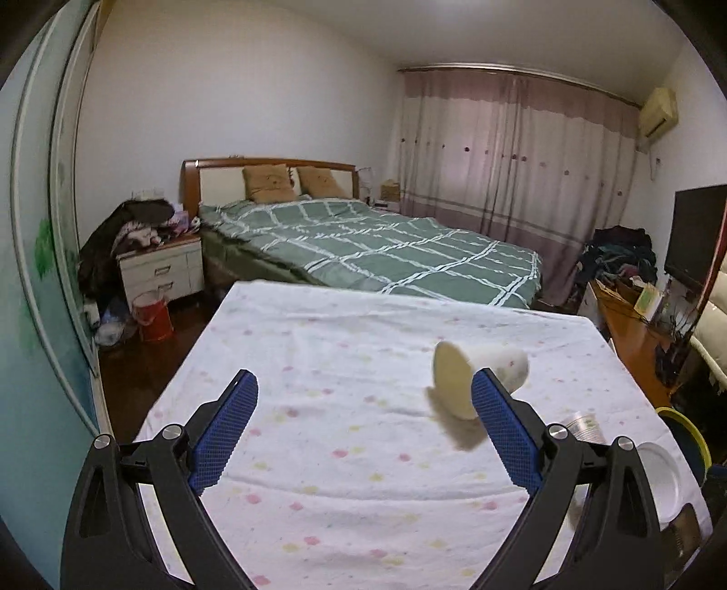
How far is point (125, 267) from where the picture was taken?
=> It's roughly 47 in from the lens.
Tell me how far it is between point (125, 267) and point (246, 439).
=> 65 in or so.
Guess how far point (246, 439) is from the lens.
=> Maybe 7 in.
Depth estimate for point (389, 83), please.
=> Roughly 111 in from the viewpoint.
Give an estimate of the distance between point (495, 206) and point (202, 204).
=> I get 111 in.
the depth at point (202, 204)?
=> It's roughly 69 in from the lens.
